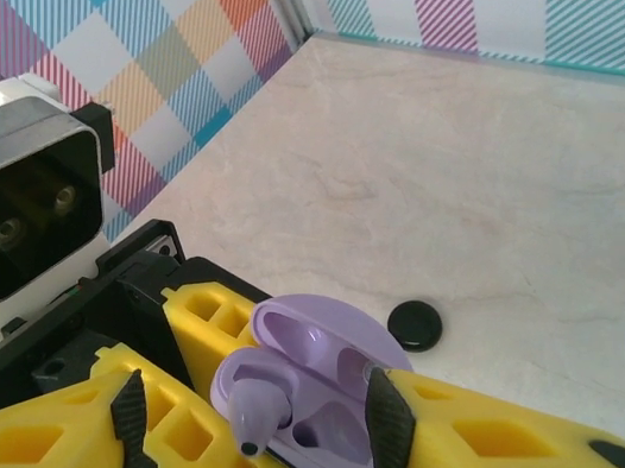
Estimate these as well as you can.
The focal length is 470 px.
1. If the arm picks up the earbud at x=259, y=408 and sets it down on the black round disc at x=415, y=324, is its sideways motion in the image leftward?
No.
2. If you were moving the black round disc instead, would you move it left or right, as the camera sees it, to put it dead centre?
Left.
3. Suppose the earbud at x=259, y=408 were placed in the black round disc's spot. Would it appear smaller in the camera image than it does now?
Yes.
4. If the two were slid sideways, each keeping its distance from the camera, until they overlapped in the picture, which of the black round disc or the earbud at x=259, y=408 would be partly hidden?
The black round disc.
